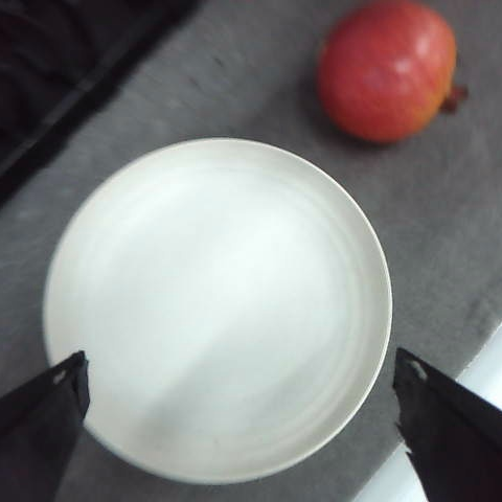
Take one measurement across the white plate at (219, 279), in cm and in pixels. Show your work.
Physical size ≈ 19.2 cm
Edges: (137, 160), (302, 458)
Apparent size = sqrt((302 - 137)^2 + (458 - 160)^2) = 341 px
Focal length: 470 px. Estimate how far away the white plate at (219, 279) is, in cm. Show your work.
Depth = focal length * physical size / apparent size = 470 * 19.2 / 341 = 26.5 cm
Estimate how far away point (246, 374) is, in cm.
27.9
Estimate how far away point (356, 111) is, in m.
0.270
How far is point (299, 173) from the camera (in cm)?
27.4
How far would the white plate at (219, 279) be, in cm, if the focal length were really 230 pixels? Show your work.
Depth = focal length * physical size / apparent size = 230 * 19.2 / 341 = 13.0 cm
